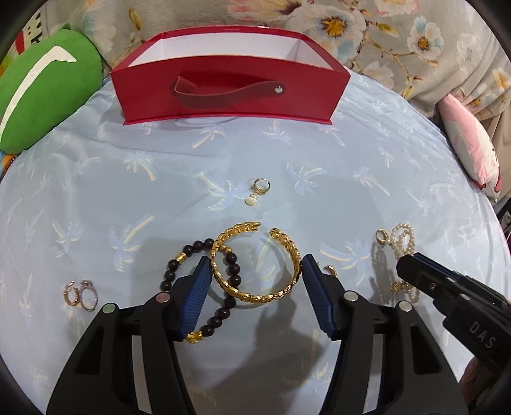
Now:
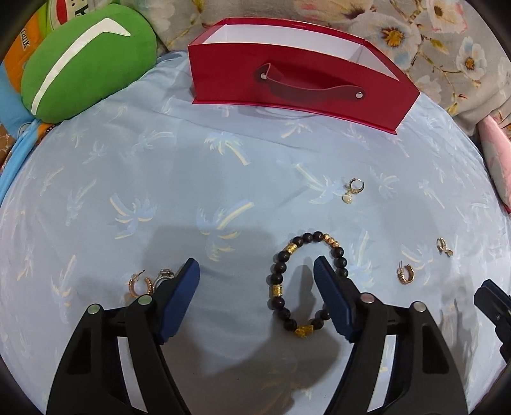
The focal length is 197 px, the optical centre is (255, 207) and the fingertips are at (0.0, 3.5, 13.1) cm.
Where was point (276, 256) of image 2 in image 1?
[168, 264]
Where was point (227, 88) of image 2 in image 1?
[150, 106]
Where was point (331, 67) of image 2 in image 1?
[248, 67]
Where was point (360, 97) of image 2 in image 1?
[281, 91]
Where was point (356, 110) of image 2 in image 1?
[280, 106]
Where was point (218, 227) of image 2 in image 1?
[124, 241]
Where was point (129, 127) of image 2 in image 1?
[68, 156]
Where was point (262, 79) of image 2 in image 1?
[178, 92]
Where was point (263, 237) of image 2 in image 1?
[159, 247]
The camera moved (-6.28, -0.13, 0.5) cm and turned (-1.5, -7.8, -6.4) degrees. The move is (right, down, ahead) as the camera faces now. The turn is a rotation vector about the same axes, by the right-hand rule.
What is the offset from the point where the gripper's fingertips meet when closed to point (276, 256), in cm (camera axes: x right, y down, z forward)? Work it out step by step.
In image 1: (168, 264)
Lens distortion: too large to triangulate
Estimated depth ~ 13.1 cm
Right of the camera = (x - centre x) * depth / focal length = (276 - 255) * 13.1 / 197 = 1.4 cm
Down from the camera = (y - centre y) * depth / focal length = (256 - 207) * 13.1 / 197 = 3.3 cm
From the fingertips = (right, down, depth) - fingertips = (1.4, 3.3, 13.1) - (0.0, 3.5, 13.1) = (1.4, -0.2, 0.0) cm
If I closed now, would that point be between the fingertips? yes
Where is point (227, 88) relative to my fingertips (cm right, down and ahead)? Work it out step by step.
In image 1: (150, 106)
Lens distortion: too large to triangulate
Estimated depth ~ 22.6 cm
Right of the camera ~ -3.7 cm
Down from the camera ~ -15.8 cm
From the fingertips = (right, down, depth) - fingertips = (-3.7, -15.8, 22.6) - (0.0, 3.5, 13.1) = (-3.7, -19.3, 9.5) cm
If I closed now, would that point be between the fingertips? no
